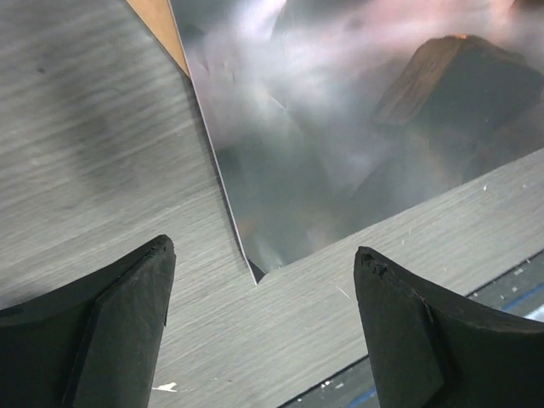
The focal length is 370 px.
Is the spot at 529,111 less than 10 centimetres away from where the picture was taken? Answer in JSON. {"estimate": false}
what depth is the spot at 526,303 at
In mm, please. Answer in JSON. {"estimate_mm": 414}
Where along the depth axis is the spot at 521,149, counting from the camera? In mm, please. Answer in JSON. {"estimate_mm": 268}
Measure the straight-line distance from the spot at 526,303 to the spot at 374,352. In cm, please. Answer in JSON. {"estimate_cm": 40}
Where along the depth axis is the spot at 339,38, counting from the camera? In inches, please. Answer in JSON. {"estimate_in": 7}
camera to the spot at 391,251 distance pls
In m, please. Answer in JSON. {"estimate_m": 0.27}
